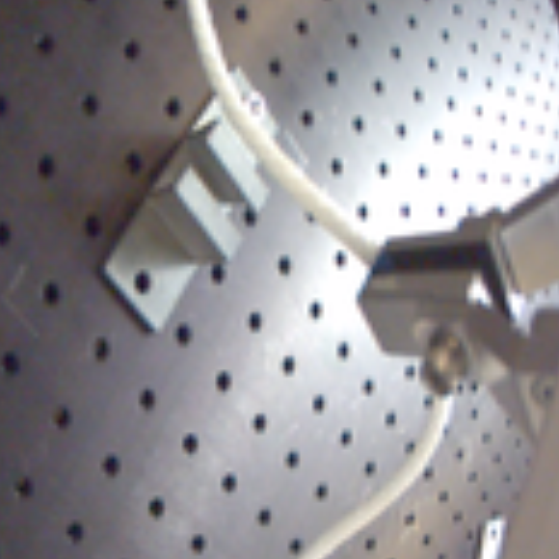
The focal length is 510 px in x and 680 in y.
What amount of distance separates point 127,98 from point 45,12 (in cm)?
4.1

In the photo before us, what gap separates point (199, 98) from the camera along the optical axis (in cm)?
20.5

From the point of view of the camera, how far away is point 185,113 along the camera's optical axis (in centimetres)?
20.1

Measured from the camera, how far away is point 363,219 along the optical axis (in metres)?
0.266

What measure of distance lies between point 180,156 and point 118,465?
0.095m

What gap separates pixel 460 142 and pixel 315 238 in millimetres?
137

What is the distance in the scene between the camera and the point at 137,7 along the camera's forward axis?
18.6 centimetres

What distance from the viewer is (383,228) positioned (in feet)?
0.890

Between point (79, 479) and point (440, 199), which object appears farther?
point (440, 199)

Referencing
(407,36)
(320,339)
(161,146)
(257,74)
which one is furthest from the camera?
(407,36)

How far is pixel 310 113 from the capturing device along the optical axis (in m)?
0.241

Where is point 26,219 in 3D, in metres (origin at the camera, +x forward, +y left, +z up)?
(0.164, 0.089, 0.016)

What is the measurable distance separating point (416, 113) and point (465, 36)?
79 millimetres

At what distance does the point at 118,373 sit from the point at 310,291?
97 millimetres

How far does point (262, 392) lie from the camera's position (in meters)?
0.226

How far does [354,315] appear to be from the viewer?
0.259 m

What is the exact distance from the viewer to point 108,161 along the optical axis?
18.2 cm

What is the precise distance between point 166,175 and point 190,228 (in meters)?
0.021

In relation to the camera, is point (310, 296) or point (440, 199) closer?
point (310, 296)

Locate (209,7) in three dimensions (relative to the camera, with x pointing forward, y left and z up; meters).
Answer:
(0.206, 0.030, 0.089)

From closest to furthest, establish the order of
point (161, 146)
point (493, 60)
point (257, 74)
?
point (161, 146) < point (257, 74) < point (493, 60)

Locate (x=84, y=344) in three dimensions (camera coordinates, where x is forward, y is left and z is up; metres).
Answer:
(0.178, 0.072, -0.018)

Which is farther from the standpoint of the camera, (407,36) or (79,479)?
(407,36)
